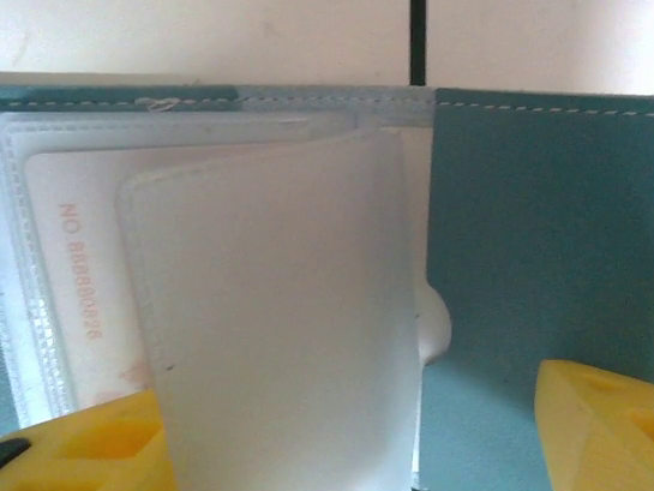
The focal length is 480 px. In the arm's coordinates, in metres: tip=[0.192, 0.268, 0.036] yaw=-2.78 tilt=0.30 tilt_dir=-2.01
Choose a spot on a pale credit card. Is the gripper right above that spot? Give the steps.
Pale credit card: pixel (73, 186)
Where the gripper would land: (389, 380)
Error right in the picture ≈ -0.054 m
Error up in the picture ≈ 0.043 m
Picture right, in the arm's axes = (cos(yaw), sin(yaw)) = (cos(-2.78), sin(-2.78)) = (-0.935, -0.354)
Picture up, in the arm's axes = (-sin(yaw), cos(yaw)) = (0.354, -0.935)
Move = error right × picture right + error up × picture up = -0.054 × (-0.935, -0.354) + 0.043 × (0.354, -0.935) = (0.066, -0.021) m
Goal = tip + move = (0.192, 0.268) + (0.066, -0.021) = (0.258, 0.247) m
Length of the move = √(0.066² + (-0.021)²) = 0.069 m
Lined up (within 0.02 m)? 0.069 ≥ 0.02, so no
